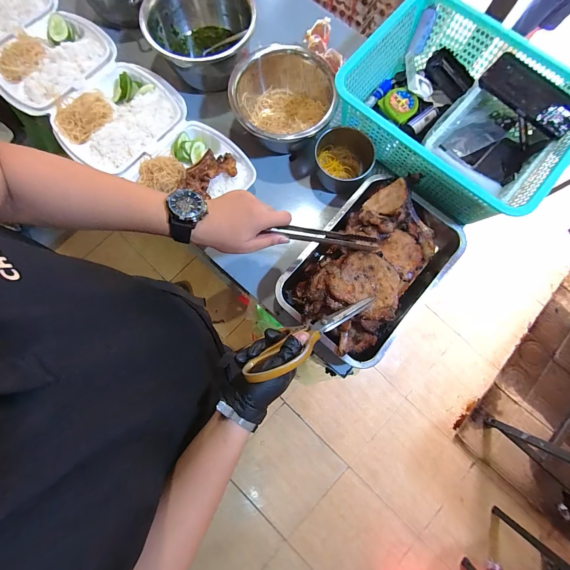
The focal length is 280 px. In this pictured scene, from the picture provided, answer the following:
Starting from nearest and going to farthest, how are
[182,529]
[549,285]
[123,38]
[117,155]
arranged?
[182,529], [117,155], [123,38], [549,285]

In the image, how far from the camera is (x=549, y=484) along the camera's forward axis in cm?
128.2

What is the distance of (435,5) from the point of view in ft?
1.697

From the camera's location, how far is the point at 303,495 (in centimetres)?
123.5

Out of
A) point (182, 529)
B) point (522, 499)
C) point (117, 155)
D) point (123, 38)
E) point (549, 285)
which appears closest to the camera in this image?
point (182, 529)

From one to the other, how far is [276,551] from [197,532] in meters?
1.191

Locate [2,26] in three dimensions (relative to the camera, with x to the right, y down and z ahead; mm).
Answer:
(-576, -527, 572)

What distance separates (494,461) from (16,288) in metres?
1.695

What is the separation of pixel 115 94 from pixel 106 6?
0.203 meters

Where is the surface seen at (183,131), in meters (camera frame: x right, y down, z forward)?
(-0.195, -0.295, 0.540)

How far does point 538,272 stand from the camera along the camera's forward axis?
53.66 inches

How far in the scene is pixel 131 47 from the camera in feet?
2.028

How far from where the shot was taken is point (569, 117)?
47.2 centimetres

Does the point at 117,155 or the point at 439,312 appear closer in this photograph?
the point at 117,155

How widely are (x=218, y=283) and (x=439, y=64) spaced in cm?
110.7

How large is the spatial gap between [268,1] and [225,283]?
96.4cm

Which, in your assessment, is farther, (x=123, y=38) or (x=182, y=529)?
(x=123, y=38)

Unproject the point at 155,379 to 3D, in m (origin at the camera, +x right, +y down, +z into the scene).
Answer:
(-0.124, 0.090, 0.268)

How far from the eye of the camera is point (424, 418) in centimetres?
125.3

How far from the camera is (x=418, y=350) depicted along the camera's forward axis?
52.64 inches

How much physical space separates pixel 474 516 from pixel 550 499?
0.349m

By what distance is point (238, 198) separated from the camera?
0.378 metres

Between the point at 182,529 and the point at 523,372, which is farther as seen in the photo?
the point at 523,372
